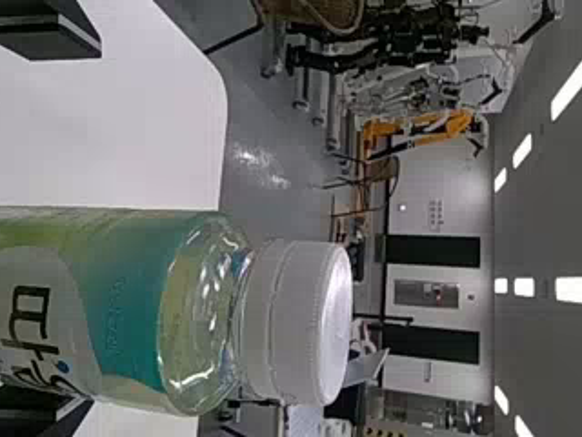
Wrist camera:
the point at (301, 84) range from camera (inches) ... 124.1
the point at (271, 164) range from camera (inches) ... 112.2
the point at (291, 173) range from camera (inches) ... 128.1
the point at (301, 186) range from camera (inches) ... 136.2
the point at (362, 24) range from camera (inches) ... 97.7
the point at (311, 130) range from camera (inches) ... 145.6
